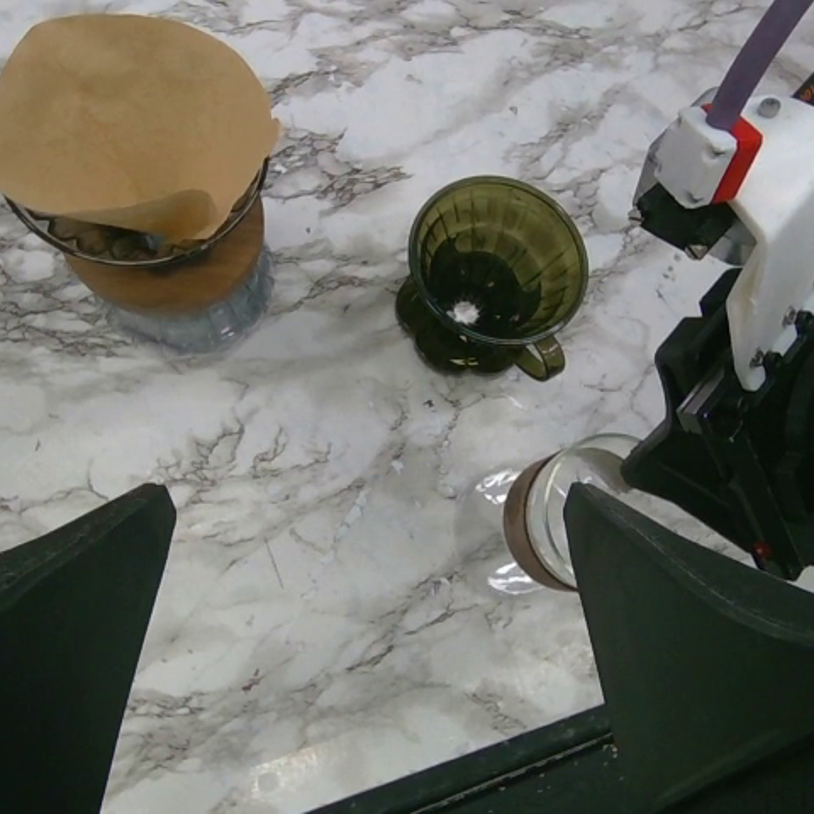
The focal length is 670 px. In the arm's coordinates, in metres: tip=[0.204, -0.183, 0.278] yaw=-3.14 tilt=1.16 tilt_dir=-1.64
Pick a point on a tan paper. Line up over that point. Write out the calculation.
Tan paper: at (131, 122)
Going straight down, the gripper lands at: (316, 566)
Error right in the picture ≈ -0.090 m
Error up in the picture ≈ 0.169 m
Picture right, in the arm's axes = (cos(yaw), sin(yaw)) = (cos(-3.14), sin(-3.14)) = (-1.000, -0.002)
Picture up, in the arm's axes = (-sin(yaw), cos(yaw)) = (0.002, -1.000)
Move = error right × picture right + error up × picture up = -0.090 × (-1.000, -0.002) + 0.169 × (0.002, -1.000) = (0.090, -0.169) m
New position = tip + move = (0.204, -0.183) + (0.090, -0.169) = (0.294, -0.352) m
Distance to move = √(0.090² + (-0.169)²) = 0.191 m
Already lined up (within 0.02 m)? 0.191 ≥ 0.02, so no
